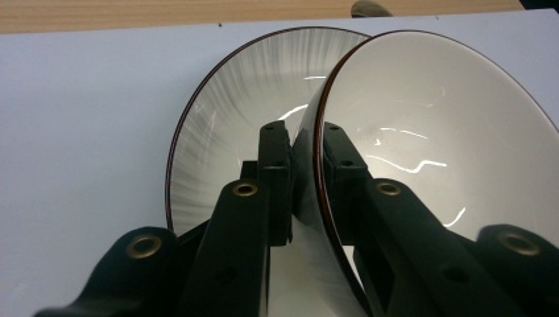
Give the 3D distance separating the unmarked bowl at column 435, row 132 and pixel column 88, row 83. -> 168 millimetres
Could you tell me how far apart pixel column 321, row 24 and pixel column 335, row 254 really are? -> 182 millimetres
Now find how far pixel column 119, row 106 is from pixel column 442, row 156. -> 158 millimetres
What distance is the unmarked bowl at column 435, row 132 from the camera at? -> 132 millimetres
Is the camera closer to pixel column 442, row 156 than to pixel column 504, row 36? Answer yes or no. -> yes
